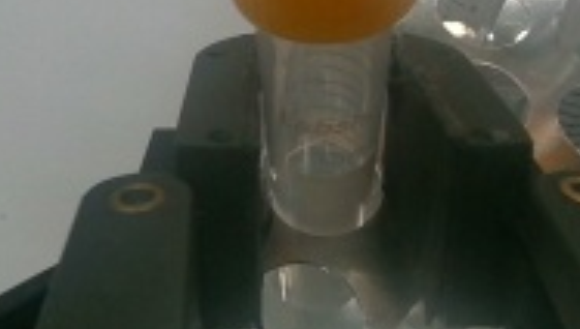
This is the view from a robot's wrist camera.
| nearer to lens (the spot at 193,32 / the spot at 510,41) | The spot at 510,41 |
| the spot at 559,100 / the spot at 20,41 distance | 6.9 inches |
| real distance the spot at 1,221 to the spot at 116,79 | 2.3 inches |
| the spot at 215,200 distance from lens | 3.0 inches |
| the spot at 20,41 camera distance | 8.8 inches |
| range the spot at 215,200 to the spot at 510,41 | 3.1 inches |
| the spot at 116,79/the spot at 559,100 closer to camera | The spot at 559,100 |
